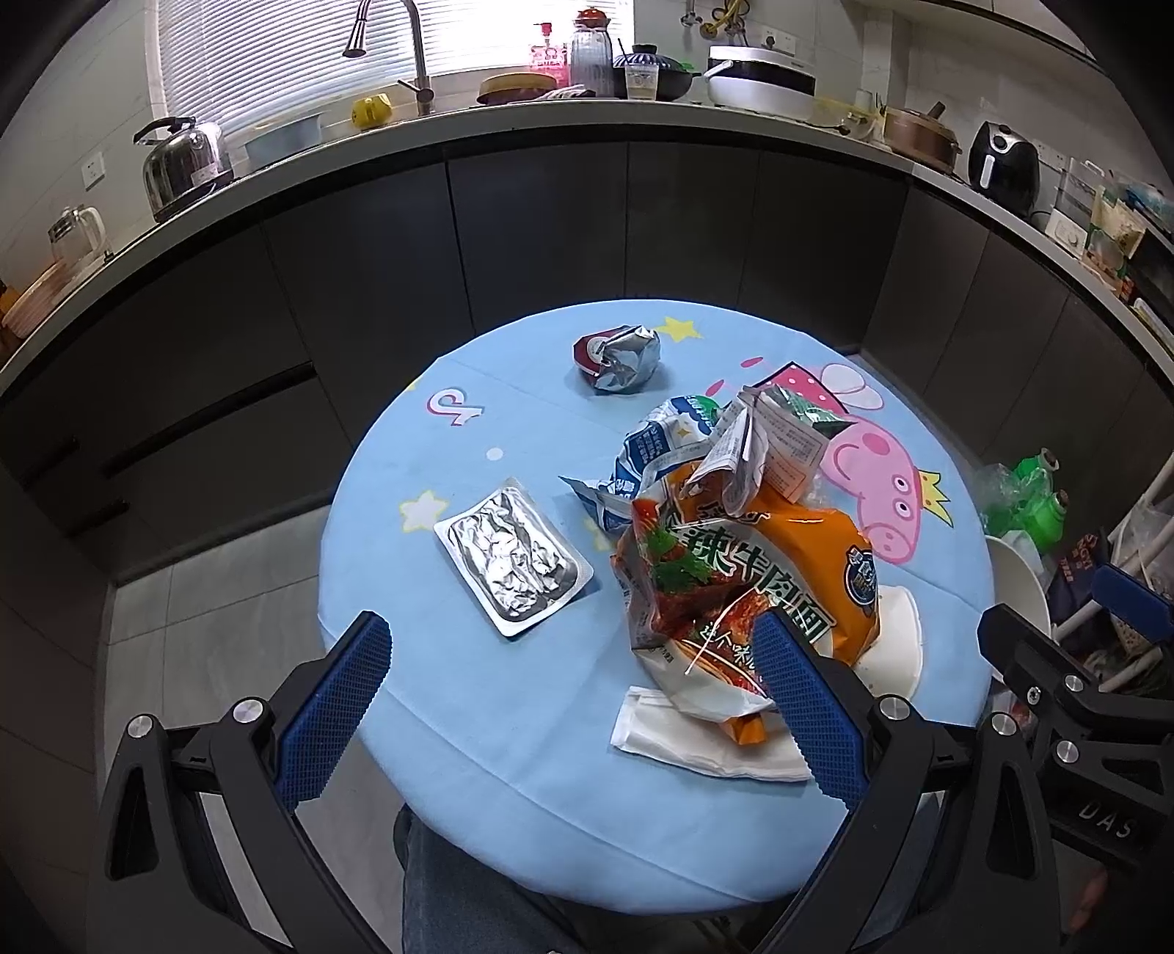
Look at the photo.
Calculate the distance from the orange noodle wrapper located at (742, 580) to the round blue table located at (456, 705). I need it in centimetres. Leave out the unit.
17.0
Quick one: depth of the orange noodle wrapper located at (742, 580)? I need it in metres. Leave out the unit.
0.213
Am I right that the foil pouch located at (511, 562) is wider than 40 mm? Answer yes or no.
Yes
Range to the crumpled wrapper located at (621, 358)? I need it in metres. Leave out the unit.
0.379
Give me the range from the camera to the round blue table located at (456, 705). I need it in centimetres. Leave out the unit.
23.0
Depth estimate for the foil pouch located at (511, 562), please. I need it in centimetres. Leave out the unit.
28.0
